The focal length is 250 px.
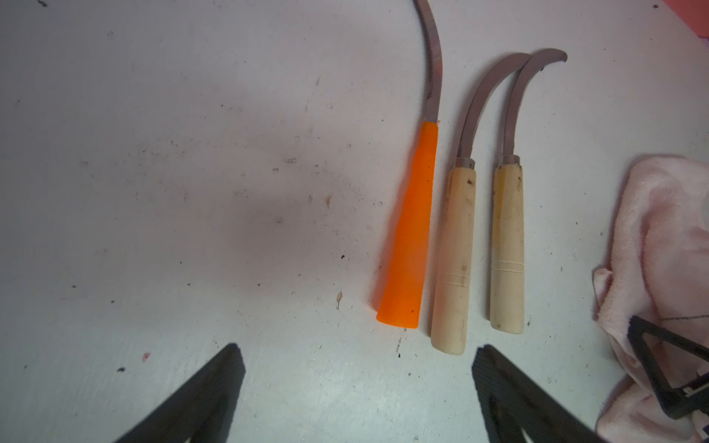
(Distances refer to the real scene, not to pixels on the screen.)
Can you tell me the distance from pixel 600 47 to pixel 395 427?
43.1 cm

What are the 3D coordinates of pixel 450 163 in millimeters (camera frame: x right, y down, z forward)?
(79, -43, 207)

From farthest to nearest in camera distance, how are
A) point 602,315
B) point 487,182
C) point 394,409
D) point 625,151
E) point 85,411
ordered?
point 625,151 → point 602,315 → point 487,182 → point 394,409 → point 85,411

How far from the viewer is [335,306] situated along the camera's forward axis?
16.7 cm

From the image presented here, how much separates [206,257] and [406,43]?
0.679ft

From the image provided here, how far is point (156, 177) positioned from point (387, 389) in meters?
0.194

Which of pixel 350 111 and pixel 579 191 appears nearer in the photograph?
pixel 350 111

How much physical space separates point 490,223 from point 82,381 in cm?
28.0

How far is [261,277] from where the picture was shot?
0.153m

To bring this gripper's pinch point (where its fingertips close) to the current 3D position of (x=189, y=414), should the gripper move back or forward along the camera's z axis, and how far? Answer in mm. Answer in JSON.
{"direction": "back", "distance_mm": 28}

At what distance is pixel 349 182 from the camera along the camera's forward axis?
0.578 ft

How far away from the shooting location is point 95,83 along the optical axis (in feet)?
0.434

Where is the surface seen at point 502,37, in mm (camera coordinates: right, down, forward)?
(141, -162, 237)

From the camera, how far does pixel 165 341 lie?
135 mm

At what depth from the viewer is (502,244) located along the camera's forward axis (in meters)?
0.200

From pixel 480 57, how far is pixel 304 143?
18.3cm

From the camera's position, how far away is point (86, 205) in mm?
128

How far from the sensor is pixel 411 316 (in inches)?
6.49

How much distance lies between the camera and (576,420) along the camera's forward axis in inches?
2.44

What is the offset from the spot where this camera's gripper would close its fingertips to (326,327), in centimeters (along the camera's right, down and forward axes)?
(-1.9, 1.7, 6.9)

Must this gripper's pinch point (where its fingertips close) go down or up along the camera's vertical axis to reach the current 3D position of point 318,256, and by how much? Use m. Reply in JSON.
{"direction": "up", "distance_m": 0.026}

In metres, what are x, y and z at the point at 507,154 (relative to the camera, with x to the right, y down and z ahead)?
(0.132, -0.051, 0.215)

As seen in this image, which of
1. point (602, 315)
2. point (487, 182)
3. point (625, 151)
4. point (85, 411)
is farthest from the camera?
point (625, 151)

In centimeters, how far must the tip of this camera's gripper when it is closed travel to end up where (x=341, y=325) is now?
7.5

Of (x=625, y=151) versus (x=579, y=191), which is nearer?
(x=579, y=191)

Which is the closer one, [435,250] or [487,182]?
[435,250]

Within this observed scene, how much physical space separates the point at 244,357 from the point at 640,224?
43.2 cm
